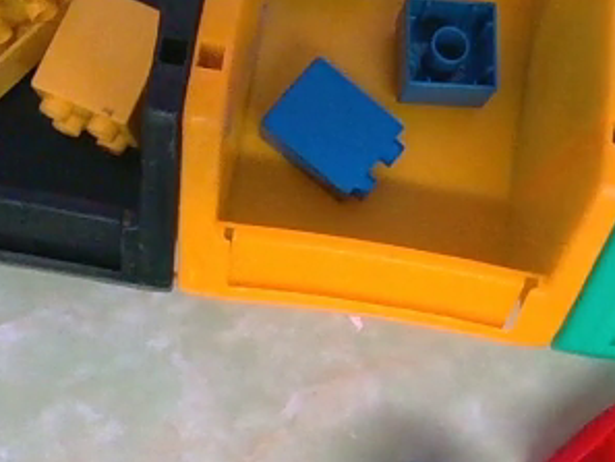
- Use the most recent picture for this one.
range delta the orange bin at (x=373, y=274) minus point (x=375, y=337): -4 centimeters.
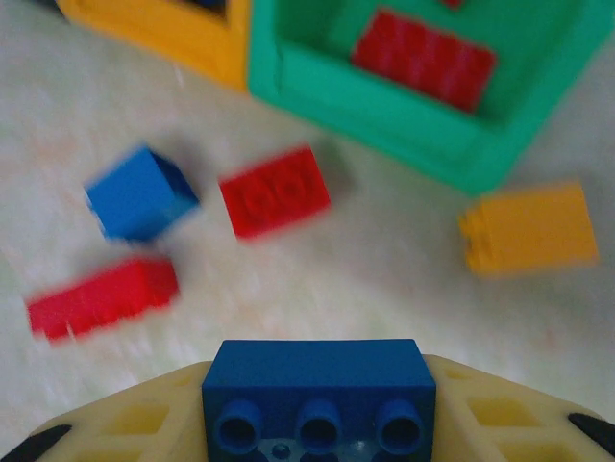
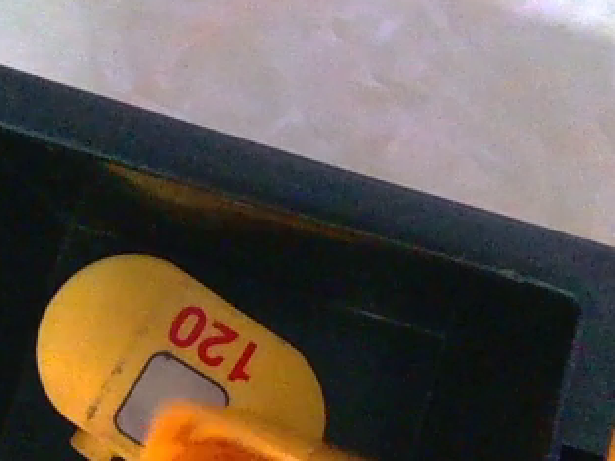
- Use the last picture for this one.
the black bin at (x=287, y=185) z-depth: 12 centimeters.
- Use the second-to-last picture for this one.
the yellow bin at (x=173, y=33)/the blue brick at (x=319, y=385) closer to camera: The blue brick.
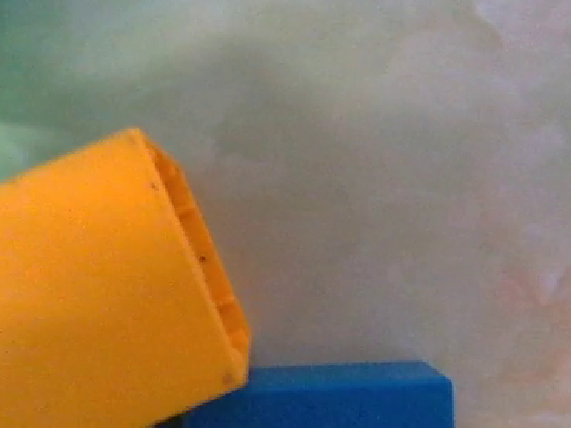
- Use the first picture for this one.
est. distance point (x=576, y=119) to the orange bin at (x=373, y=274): 8 centimeters.
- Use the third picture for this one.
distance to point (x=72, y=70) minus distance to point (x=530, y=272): 8 centimeters.
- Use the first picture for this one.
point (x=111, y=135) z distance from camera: 26 centimeters.
